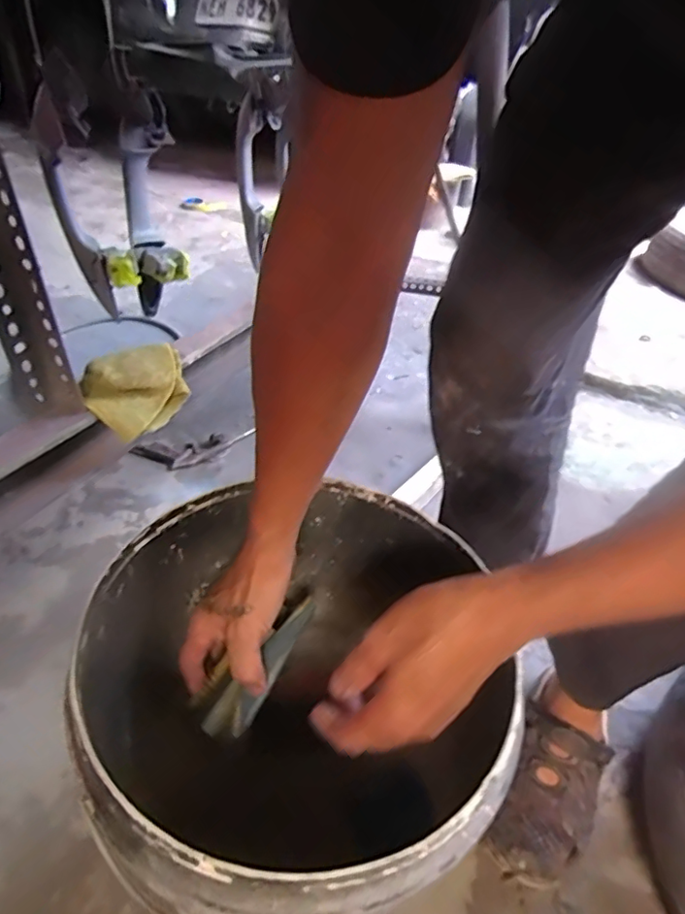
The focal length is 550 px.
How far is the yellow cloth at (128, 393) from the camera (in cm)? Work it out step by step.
Edge pixels: (86, 408), (184, 379)
Real span: about 11.6 cm
Apparent span = sqrt((184 - 86)^2 + (408 - 379)^2) = 102 px
Distance = focal length * real span / apparent span = 550 * 11.6 / 102 = 62.5 cm
